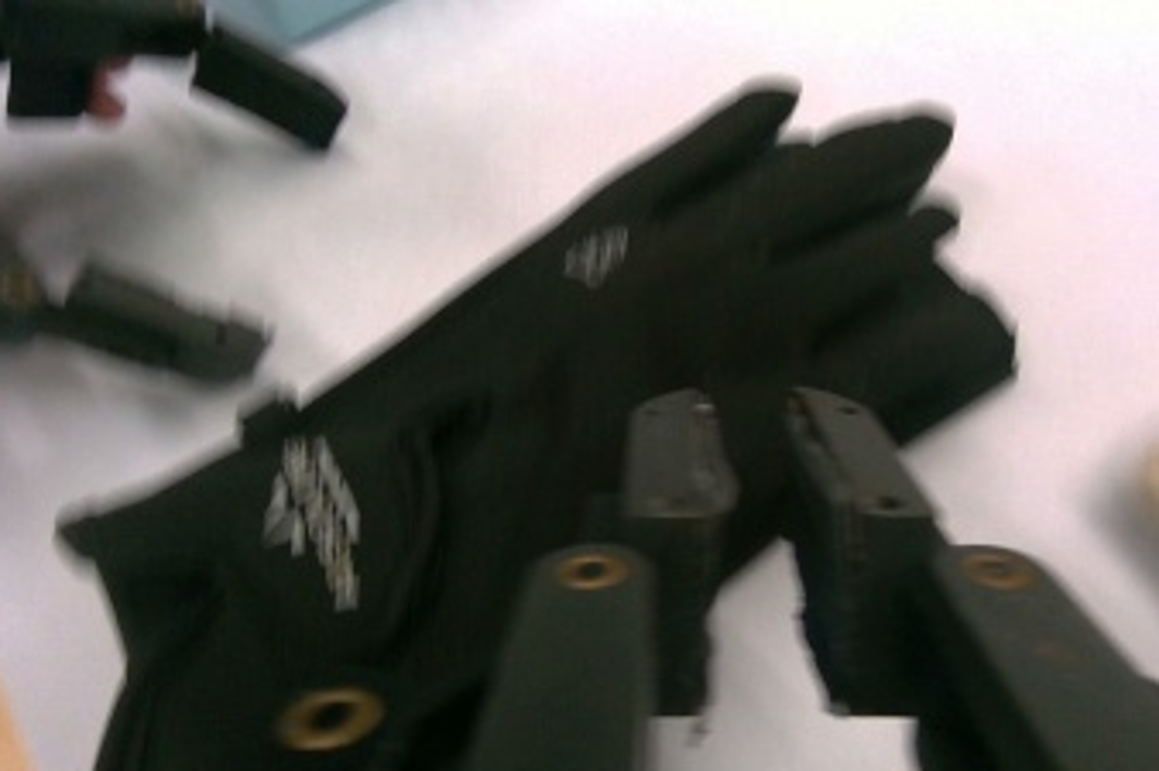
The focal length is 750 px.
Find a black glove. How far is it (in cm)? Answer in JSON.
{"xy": [738, 279], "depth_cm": 18.3}
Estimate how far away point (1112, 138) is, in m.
0.225
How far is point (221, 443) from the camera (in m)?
0.184
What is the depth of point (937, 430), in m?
0.175
